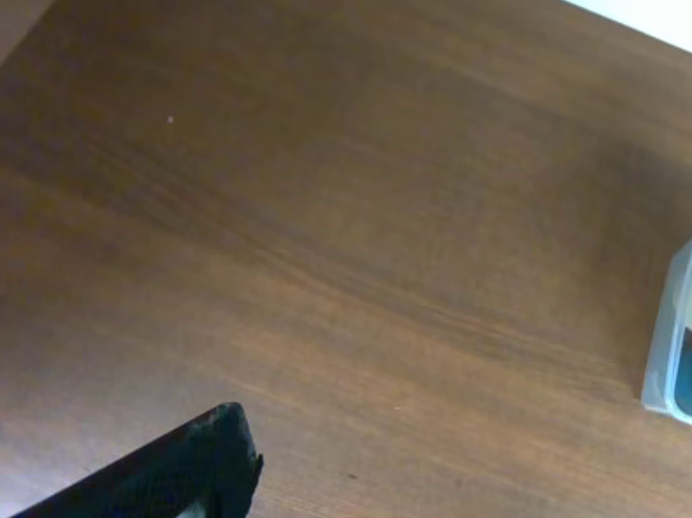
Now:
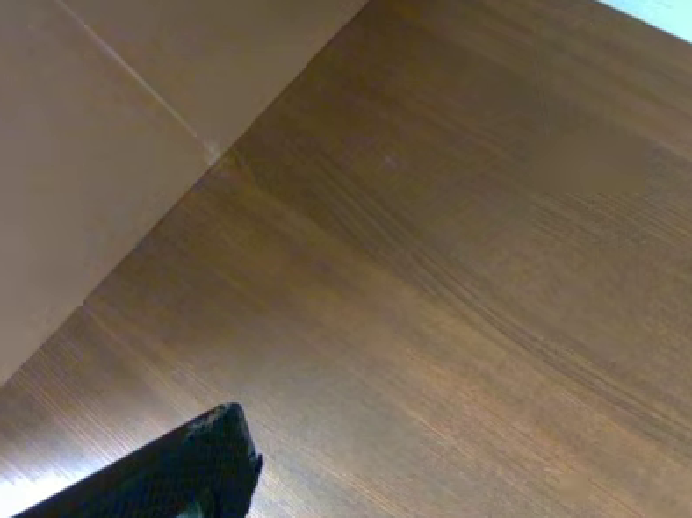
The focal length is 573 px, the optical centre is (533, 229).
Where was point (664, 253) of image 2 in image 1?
[484, 181]
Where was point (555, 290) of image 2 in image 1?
[380, 233]
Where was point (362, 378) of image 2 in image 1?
[180, 361]
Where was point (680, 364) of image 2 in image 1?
[512, 284]
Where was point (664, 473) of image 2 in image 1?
[510, 386]
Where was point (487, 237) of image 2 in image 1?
[299, 190]
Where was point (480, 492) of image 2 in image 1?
[332, 446]
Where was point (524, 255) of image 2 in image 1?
[342, 203]
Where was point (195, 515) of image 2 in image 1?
on the gripper
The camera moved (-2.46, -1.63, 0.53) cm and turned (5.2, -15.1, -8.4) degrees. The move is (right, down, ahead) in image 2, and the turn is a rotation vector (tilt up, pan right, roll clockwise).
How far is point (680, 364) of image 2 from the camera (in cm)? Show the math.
In image 1: (512, 284)
Lens distortion: small
Corrected for the turn = (512, 284) rotated by (-5.2, 15.1, 8.4) degrees = (653, 347)
Shift in x = 653 - 680 = -27 px
Pixels from centre = 653 - 533 = 120 px
Depth = (focal length × move right - pixels from centre × move ahead) / shift = (573 × (-2.46) - 120 × 0.53) / (-27) = (-1409.58 - 63.6) / (-27) = -1473.18 / (-27) = 54.6 cm
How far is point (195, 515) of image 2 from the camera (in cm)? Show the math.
In image 1: it moves with the camera, so can't triangulate
Depth ≈ 8.1 cm
